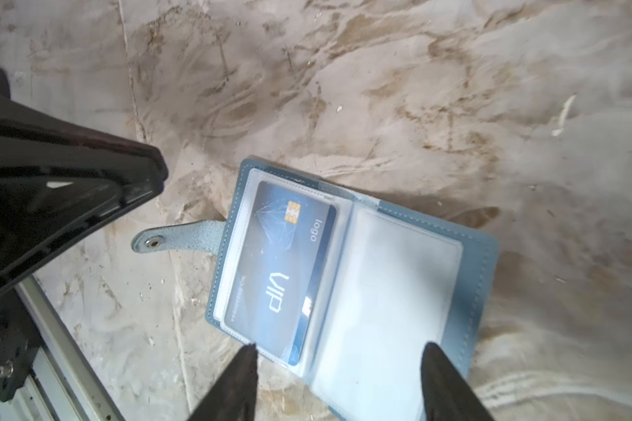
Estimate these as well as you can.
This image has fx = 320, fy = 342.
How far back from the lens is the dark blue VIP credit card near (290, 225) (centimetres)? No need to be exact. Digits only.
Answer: 18
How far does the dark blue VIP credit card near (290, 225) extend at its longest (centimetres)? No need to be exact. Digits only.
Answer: 9
